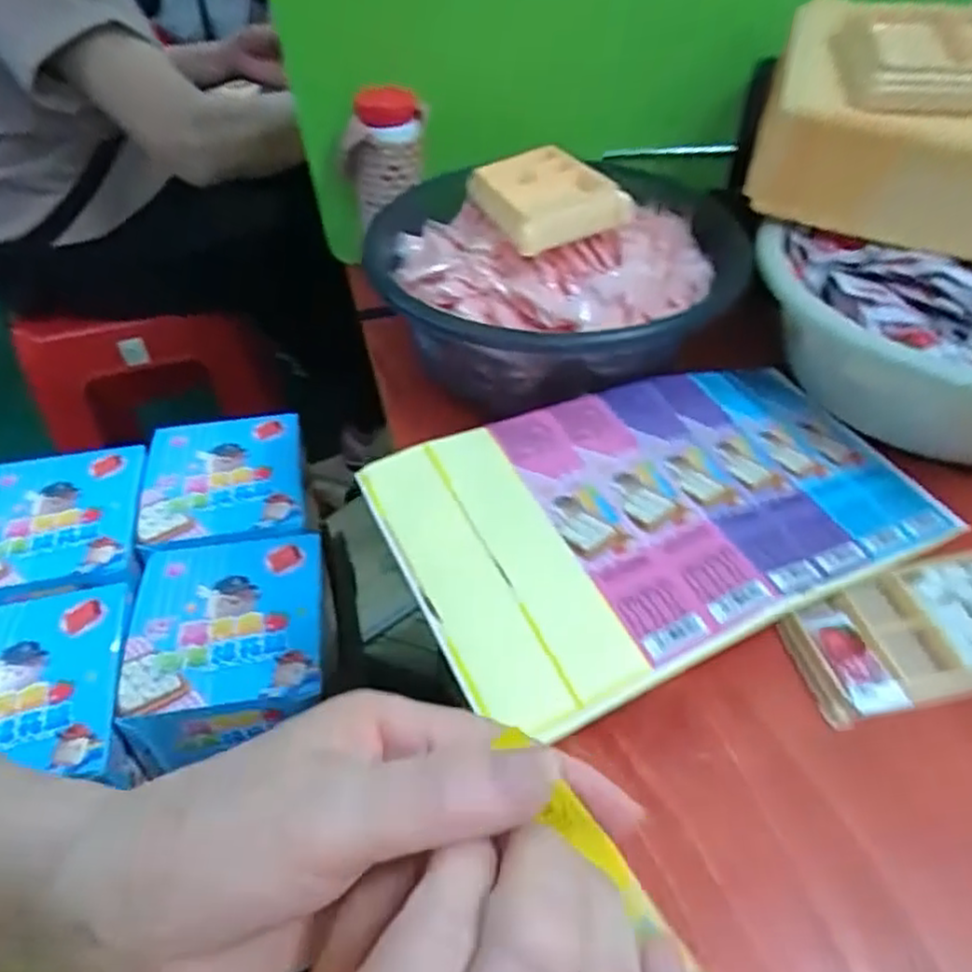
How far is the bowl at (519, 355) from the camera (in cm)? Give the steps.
Edges: (396, 314), (733, 218)
Physical size ≈ 26.1 cm
Size in pixels = √((733 − 396)² + (314 − 218)²) = 350 px
Focal length ≈ 720 px
Distance from the camera = focal length × physical size / size in pixels = 720 × 26.1 / 350 = 53.7 cm
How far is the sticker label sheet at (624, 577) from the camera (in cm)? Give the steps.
Edges: (465, 700), (909, 476)
Physical size ≈ 28.8 cm
Size in pixels = √((909 − 465)² + (700 − 476)²) = 497 px
Distance from the camera = focal length × physical size / size in pixels = 720 × 28.8 / 497 = 41.7 cm
